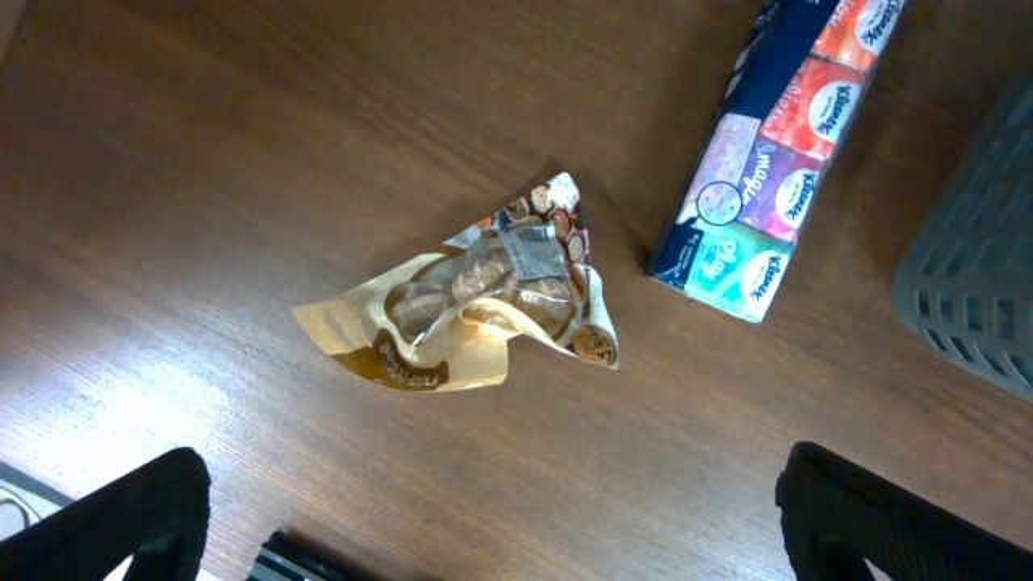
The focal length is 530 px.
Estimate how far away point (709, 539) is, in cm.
39.4
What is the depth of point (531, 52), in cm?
37.6
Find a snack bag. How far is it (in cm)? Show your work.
Location: (417, 330)
Edges: (372, 380), (593, 268)
Size in the image = √((593 − 372)² + (380 − 268)²) = 248 px
True size ≈ 16.4 cm
Distance from the camera = focal length × true size ÷ size in the image = 530 × 16.4 ÷ 248 = 35.0 cm
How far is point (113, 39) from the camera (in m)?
0.398
